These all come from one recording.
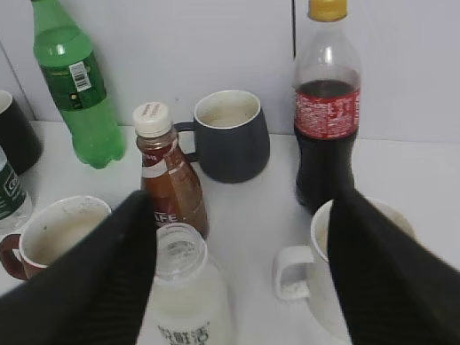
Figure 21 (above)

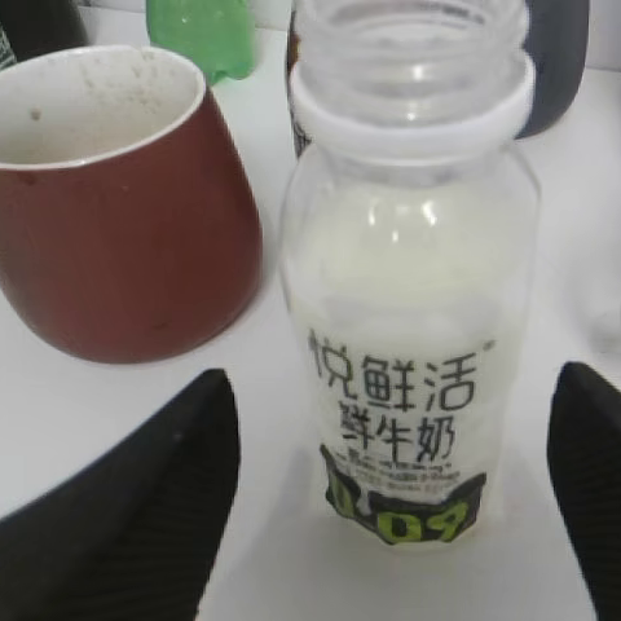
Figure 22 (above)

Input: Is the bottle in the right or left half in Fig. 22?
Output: Right.
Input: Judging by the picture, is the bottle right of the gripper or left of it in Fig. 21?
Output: Left.
